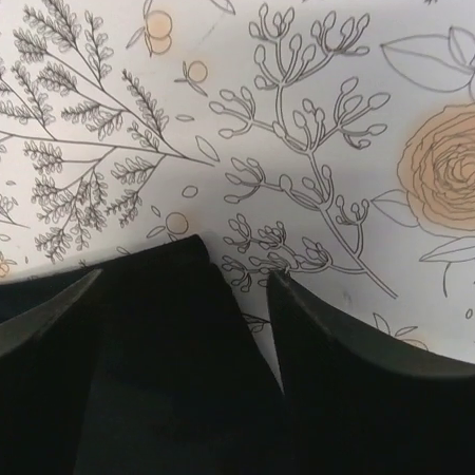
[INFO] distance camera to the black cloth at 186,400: 173 millimeters
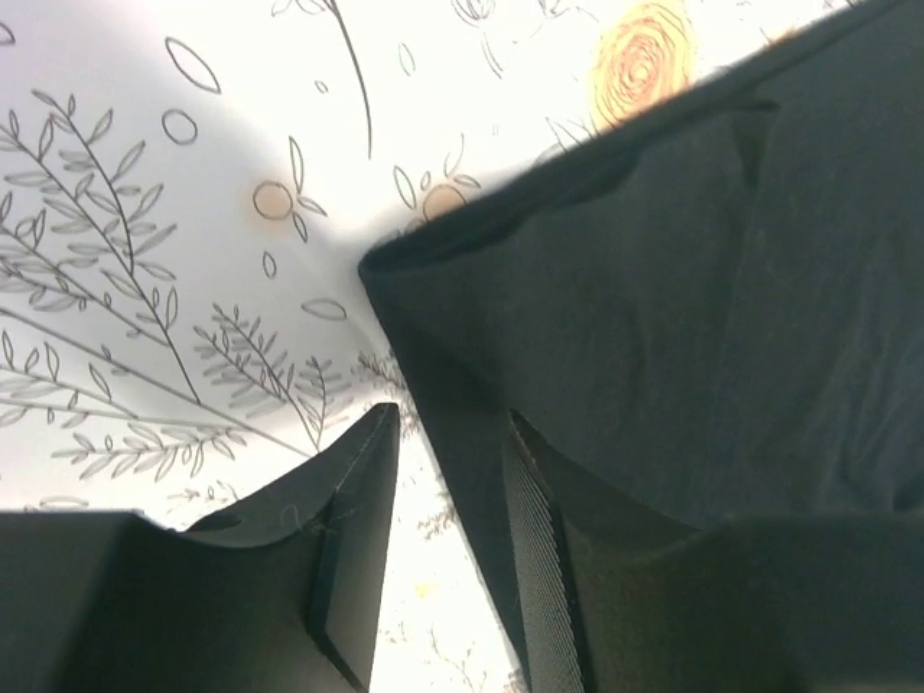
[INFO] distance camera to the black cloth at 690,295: 200 millimeters
